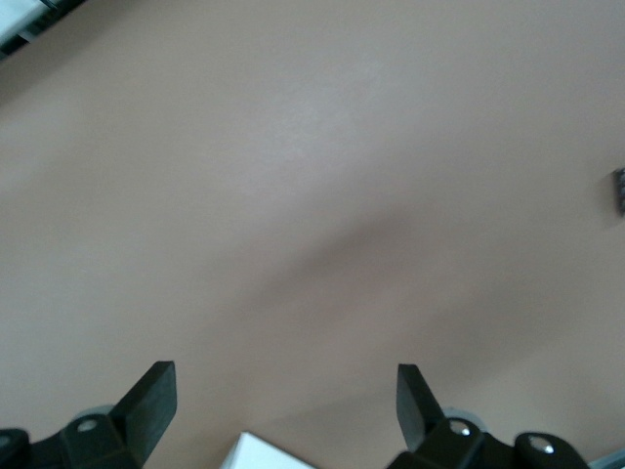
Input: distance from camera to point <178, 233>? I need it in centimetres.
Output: 52.2
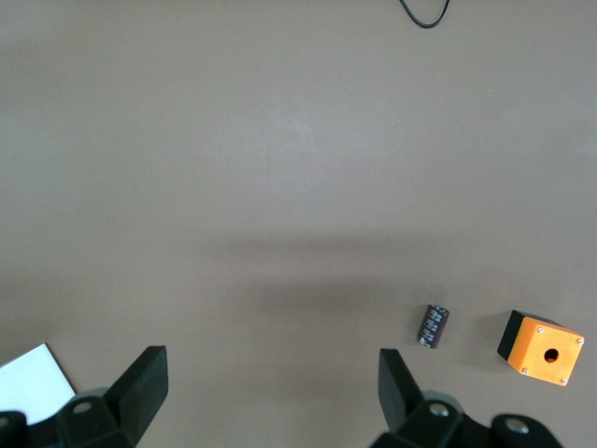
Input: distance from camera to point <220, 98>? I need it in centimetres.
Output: 54.7
